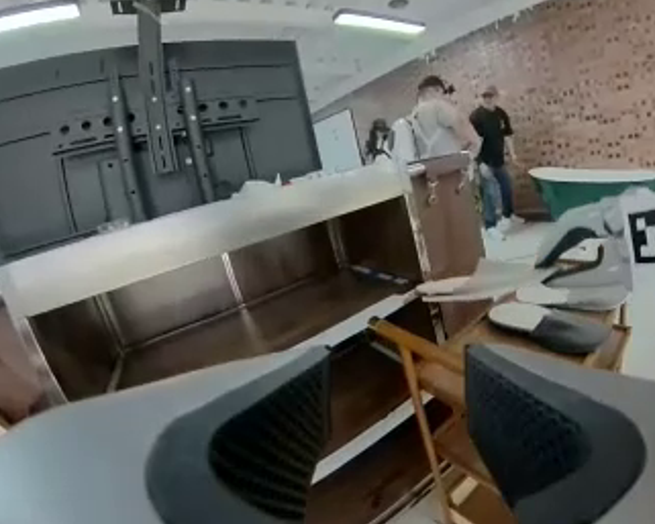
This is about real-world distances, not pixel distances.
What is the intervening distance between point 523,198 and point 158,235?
4.07 meters

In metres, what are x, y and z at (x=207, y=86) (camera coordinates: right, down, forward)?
(-0.466, -0.611, 1.012)

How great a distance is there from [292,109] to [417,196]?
2.518 feet

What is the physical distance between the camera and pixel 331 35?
3596 mm

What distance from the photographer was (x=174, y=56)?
94.7 cm

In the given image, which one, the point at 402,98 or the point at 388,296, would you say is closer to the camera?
the point at 388,296

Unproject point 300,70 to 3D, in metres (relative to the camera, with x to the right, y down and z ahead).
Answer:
(-0.145, -0.798, 1.164)

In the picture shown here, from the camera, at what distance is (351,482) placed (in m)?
0.90

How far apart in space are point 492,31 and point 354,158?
243.1 cm

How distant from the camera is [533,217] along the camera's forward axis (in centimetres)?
327.7

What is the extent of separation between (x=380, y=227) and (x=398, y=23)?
307.4cm

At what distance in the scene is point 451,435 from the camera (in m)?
0.68

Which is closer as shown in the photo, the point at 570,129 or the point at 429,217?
the point at 429,217

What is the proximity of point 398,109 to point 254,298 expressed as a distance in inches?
182.67

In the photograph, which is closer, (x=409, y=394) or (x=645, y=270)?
(x=645, y=270)

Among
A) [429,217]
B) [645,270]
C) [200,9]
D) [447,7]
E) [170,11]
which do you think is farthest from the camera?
[447,7]

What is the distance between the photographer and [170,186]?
979mm

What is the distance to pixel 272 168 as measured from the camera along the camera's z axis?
117.3 cm

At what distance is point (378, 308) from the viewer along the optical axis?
2.303ft

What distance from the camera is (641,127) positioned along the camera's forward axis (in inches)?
72.77

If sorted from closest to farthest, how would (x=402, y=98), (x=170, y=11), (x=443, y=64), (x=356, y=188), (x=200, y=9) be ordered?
(x=356, y=188)
(x=170, y=11)
(x=200, y=9)
(x=443, y=64)
(x=402, y=98)

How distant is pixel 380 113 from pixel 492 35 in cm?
243.7

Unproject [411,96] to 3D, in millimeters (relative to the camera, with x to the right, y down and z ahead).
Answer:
(1244, -2604, 4261)
